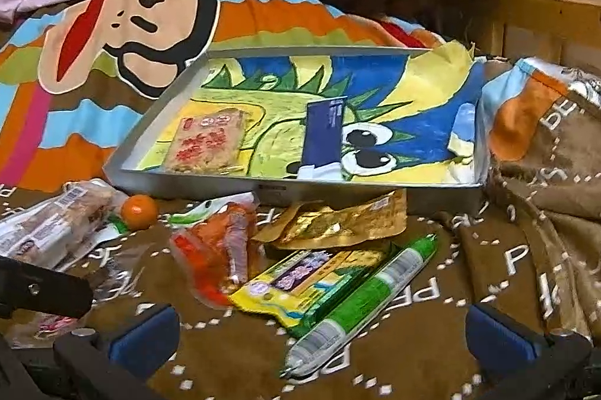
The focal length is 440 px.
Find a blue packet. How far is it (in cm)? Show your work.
Pixel: (325, 133)
Opposite edges: (304, 137), (342, 139)
Apparent size = √((342 - 304)² + (139 - 137)²) = 38 px
Physical size ≈ 3.8 cm
Distance from the camera = focal length · physical size / apparent size = 440 · 3.8 / 38 = 44.0 cm
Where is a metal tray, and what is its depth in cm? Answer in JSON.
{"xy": [294, 189], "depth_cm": 35.2}
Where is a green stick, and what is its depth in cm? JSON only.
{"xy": [365, 304], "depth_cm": 23.9}
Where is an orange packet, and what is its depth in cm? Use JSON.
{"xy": [223, 248], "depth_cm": 29.0}
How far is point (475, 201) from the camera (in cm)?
31.6
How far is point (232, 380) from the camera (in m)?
0.191
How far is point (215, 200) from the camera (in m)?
0.368
